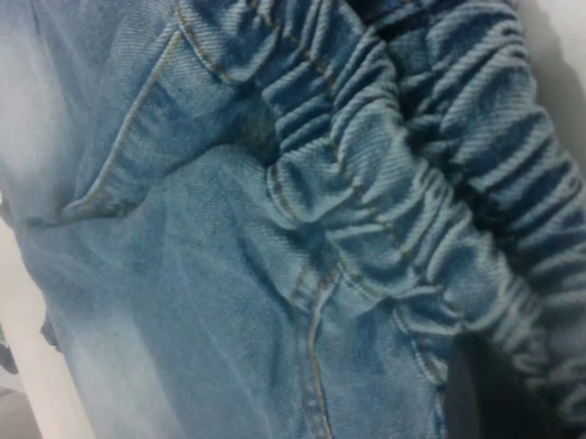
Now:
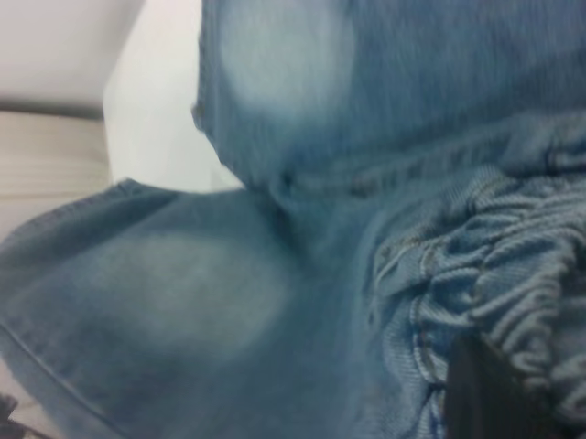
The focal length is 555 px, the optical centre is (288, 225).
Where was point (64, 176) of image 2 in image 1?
out of view
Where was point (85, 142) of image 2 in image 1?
out of view
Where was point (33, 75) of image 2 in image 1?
out of view
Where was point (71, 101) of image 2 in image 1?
out of view
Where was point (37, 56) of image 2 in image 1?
out of view
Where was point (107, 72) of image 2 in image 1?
out of view
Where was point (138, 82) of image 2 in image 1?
out of view
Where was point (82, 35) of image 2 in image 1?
out of view
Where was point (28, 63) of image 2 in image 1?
out of view
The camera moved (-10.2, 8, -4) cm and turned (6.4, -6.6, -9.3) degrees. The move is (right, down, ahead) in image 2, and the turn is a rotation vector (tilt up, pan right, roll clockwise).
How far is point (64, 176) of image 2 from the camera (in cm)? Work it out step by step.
Same point in image 1: out of view, so can't triangulate
Depth by eye ~ 96.8 cm
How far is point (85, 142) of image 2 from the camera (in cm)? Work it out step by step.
Same point in image 1: out of view, so can't triangulate
Depth by eye ~ 98.5 cm
